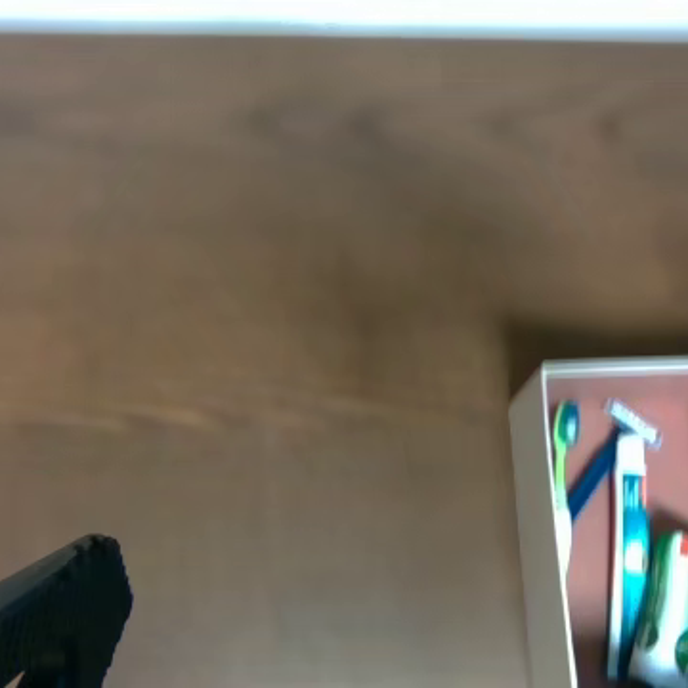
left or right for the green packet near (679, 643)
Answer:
That's right.
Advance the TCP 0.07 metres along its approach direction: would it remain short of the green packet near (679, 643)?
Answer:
yes
